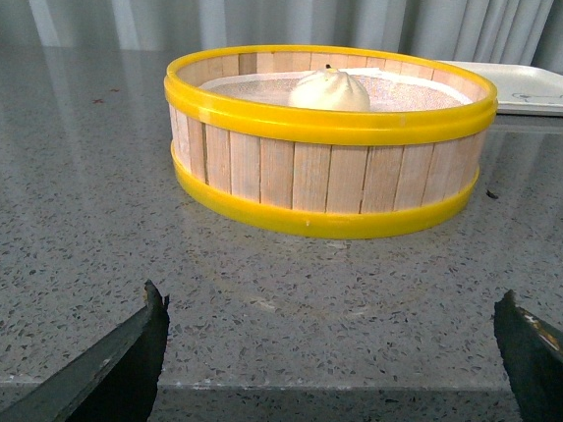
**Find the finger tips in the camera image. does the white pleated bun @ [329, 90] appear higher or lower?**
higher

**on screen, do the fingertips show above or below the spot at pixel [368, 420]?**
above

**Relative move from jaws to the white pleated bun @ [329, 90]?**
right 0.016 m, up 0.021 m, forward 0.190 m

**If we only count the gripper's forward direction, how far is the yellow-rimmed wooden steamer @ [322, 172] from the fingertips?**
0.103 m

